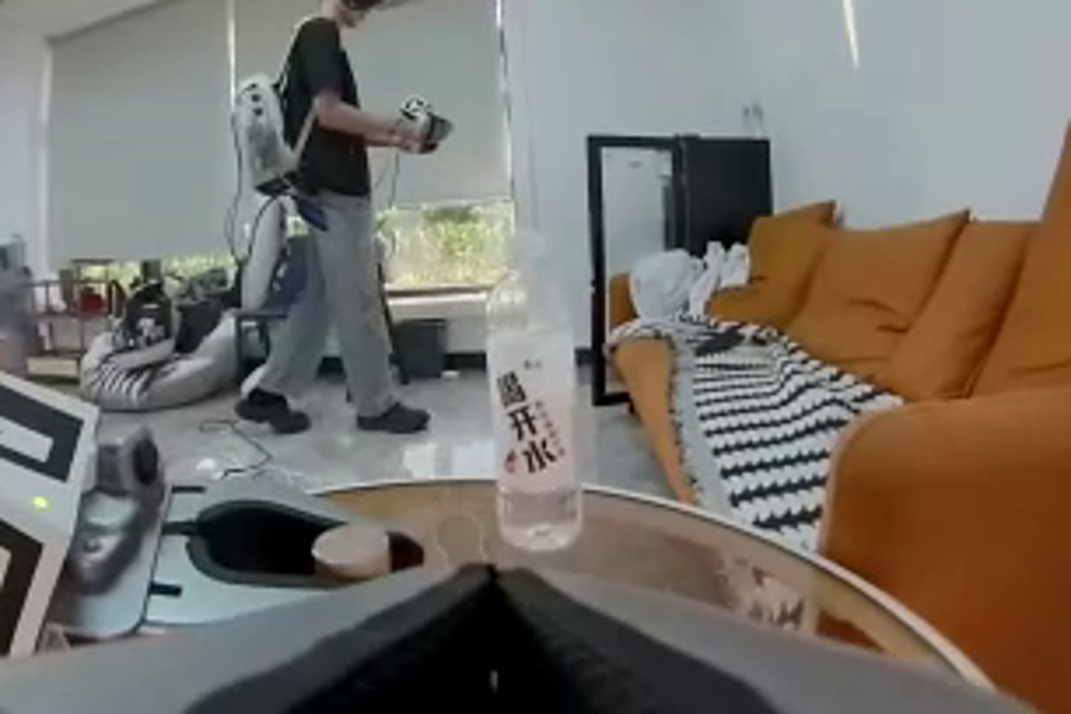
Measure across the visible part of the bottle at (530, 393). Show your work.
True size ~ 5.9 cm
Endpoints: (493, 396), (576, 390)
Apparent size = sqrt((576 - 493)**2 + (396 - 390)**2) = 83 px
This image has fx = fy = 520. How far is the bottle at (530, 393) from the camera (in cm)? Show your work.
Distance = focal length * true size / apparent size = 520 * 5.9 / 83 = 37.0 cm
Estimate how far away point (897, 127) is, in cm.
114.9
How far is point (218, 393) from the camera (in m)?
2.861
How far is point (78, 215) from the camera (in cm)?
375.0
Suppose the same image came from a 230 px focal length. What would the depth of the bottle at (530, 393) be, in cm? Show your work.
Distance = focal length * true size / apparent size = 230 * 5.9 / 83 = 16.3 cm
